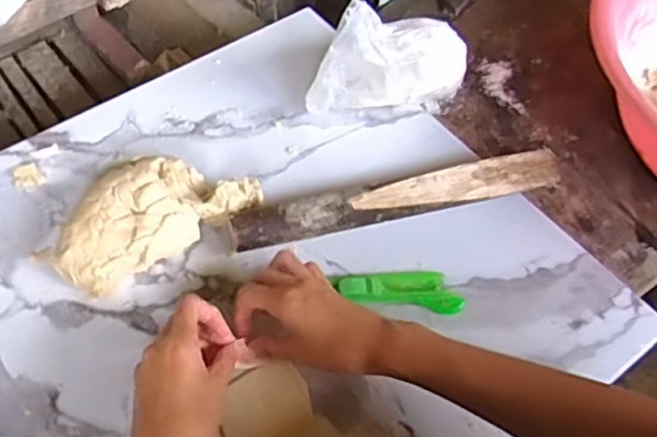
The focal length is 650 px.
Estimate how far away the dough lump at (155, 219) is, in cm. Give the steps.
Edges: (84, 293), (252, 178)
True span ≈ 17.9 cm
Span in pixels = √((252 - 84)² + (293 - 178)²) = 204 px
Distance = focal length × true span / span in pixels = 650 × 17.9 / 204 = 57.0 cm
